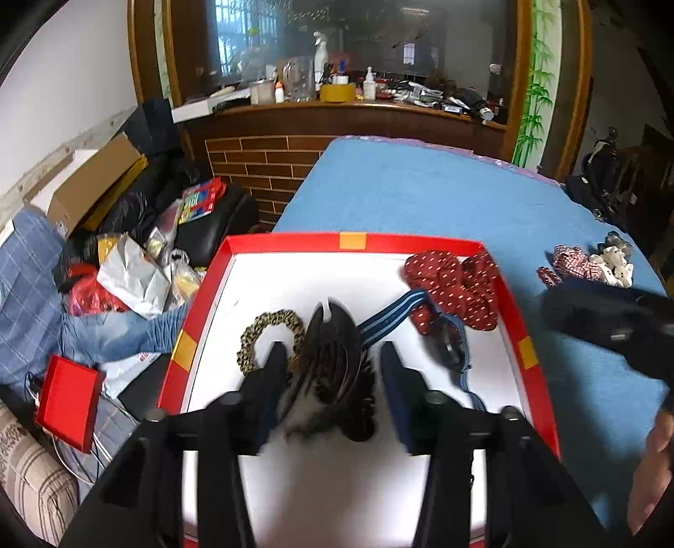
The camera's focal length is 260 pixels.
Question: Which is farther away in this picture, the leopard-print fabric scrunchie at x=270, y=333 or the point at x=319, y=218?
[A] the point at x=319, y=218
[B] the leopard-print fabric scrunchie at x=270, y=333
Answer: [A] the point at x=319, y=218

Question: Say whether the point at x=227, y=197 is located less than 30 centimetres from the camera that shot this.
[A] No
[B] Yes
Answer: [A] No

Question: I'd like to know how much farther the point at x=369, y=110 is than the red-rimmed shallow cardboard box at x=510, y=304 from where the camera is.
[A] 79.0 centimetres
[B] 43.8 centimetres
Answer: [B] 43.8 centimetres

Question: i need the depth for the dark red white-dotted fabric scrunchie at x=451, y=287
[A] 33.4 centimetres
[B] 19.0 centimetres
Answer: [B] 19.0 centimetres

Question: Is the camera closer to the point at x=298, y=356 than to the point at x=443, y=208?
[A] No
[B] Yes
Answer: [B] Yes

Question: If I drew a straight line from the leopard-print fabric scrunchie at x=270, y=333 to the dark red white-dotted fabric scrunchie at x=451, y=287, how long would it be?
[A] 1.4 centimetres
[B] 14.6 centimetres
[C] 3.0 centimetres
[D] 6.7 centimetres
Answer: [B] 14.6 centimetres

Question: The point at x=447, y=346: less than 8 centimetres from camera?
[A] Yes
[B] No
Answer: [B] No

